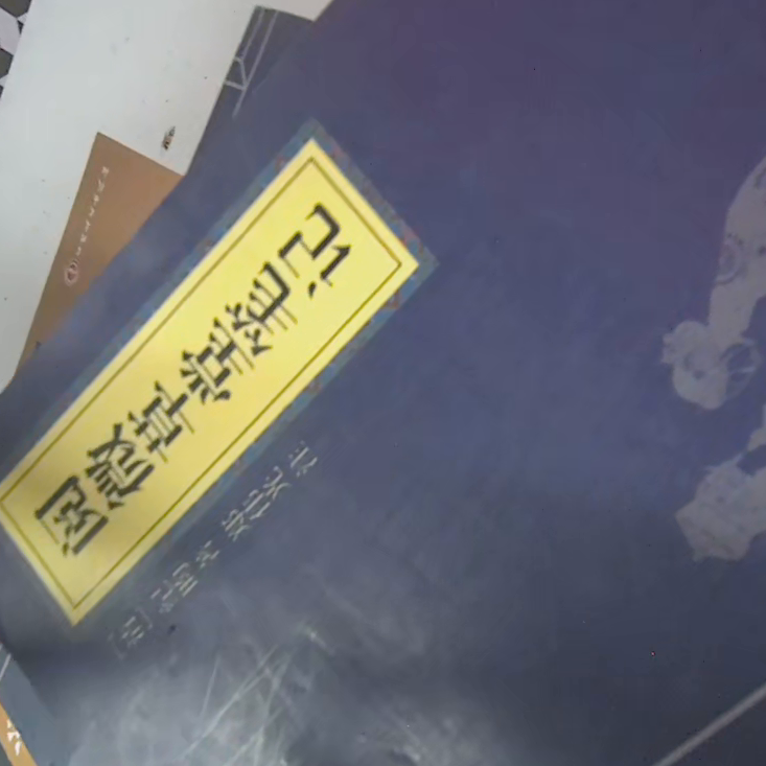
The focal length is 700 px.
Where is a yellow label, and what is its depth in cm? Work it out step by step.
Position in the image: (300, 275)
Opposite edges: (31, 563), (368, 200)
Apparent size = sqrt((368 - 31)^2 + (563 - 200)^2) = 495 px
Real size ≈ 8.7 cm
Depth = focal length * real size / apparent size = 700 * 8.7 / 495 = 12.3 cm
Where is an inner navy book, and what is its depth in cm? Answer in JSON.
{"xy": [697, 306], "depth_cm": 9.6}
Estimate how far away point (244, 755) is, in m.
0.116
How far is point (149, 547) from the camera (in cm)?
12.5
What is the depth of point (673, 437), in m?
0.095
